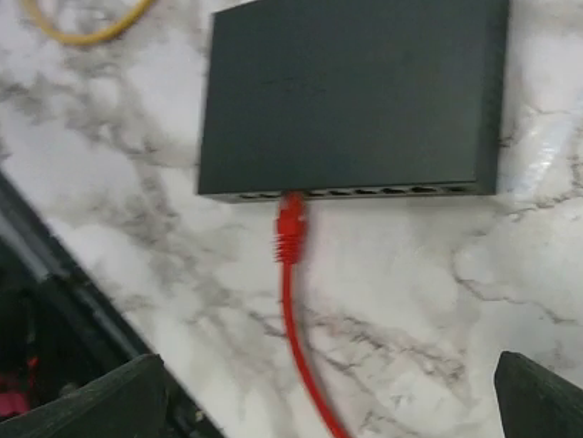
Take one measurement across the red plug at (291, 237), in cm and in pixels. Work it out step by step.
Real size ≈ 3.5 cm
Opposite edges: (291, 193), (291, 264)
Size in the image = 264 − 193 = 71 px
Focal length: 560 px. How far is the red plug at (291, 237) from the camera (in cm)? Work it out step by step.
Depth = focal length × real size / size in the image = 560 × 3.5 / 71 = 27.6 cm
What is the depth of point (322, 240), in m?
0.283
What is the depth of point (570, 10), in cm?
22.2
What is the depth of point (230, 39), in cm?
29.1
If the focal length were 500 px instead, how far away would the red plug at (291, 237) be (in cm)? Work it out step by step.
Depth = focal length × real size / size in the image = 500 × 3.5 / 71 = 24.6 cm
